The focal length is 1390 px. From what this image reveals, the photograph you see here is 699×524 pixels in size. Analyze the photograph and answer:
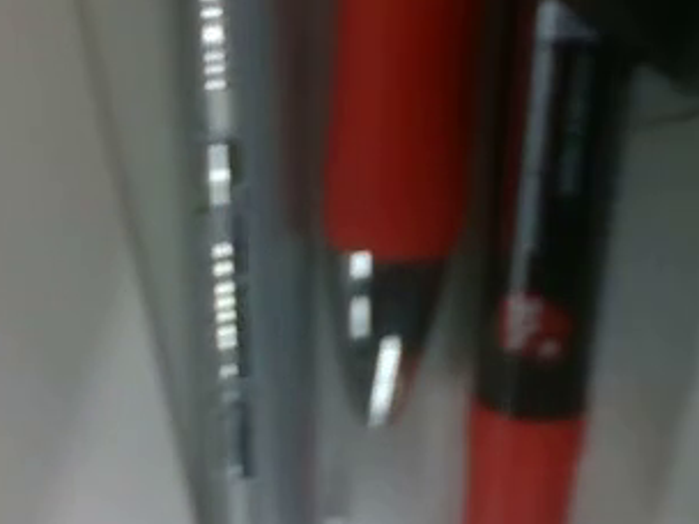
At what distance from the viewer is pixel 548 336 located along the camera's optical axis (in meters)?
0.114

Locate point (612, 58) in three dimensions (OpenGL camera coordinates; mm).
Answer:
(20, 16, -109)

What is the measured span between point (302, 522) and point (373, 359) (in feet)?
0.066

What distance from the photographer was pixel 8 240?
0.395 feet

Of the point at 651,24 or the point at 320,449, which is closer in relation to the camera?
the point at 651,24

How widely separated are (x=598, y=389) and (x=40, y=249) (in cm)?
5.2

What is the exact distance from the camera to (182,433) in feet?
0.420

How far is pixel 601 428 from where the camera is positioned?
0.420 feet

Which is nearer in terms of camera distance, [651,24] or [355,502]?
[651,24]

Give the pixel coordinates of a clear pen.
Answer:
(242, 334)

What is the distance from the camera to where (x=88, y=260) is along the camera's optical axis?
12.2 centimetres

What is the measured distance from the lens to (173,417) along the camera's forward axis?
12.7cm

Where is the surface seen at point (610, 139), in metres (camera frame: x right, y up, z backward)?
(0.021, 0.010, -0.111)

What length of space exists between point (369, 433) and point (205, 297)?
21mm

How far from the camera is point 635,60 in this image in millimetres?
110

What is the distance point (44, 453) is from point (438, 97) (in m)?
0.050

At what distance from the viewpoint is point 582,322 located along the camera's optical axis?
0.378 ft
